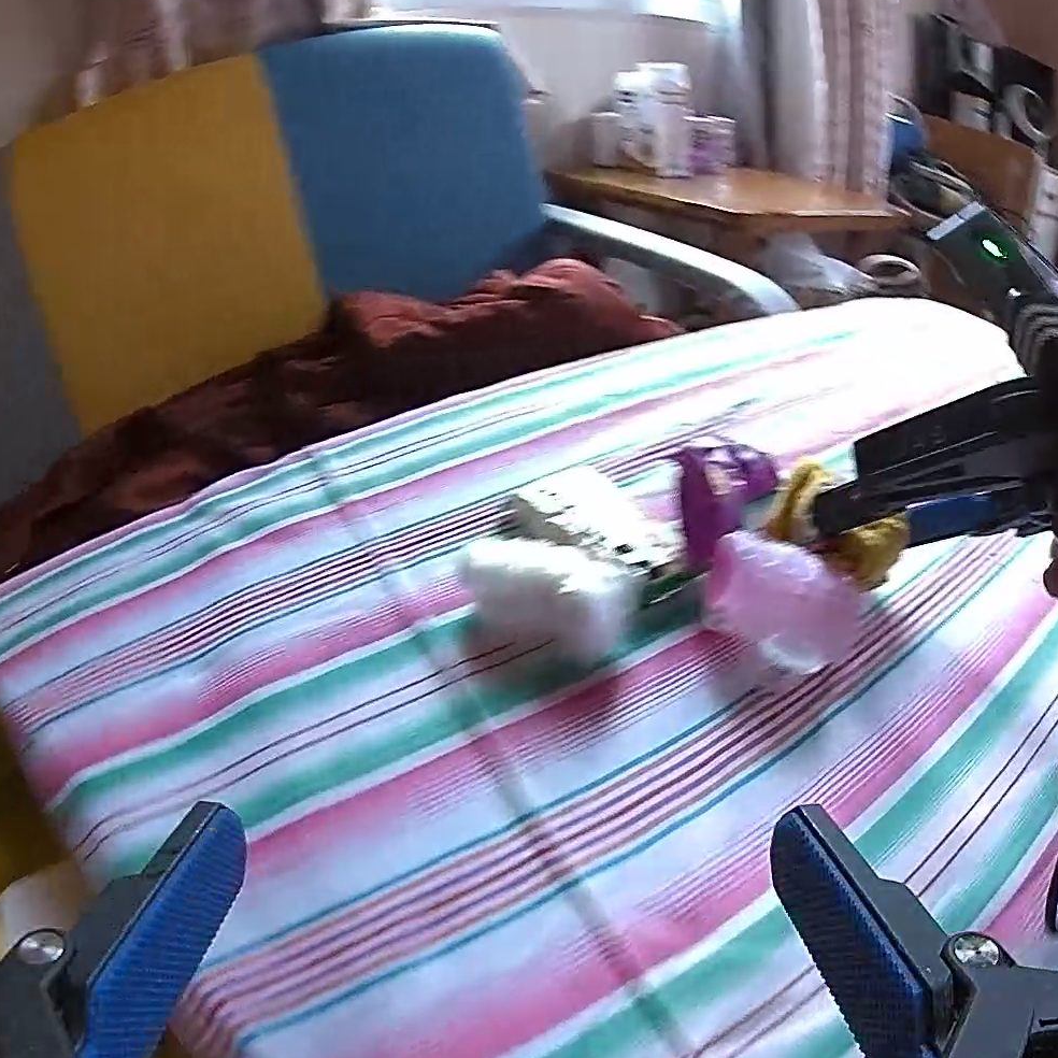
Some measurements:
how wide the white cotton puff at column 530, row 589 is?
4.2 cm
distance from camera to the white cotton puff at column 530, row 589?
27.1 cm
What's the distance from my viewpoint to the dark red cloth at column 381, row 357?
63.3 cm
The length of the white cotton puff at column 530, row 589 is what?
7.5 cm
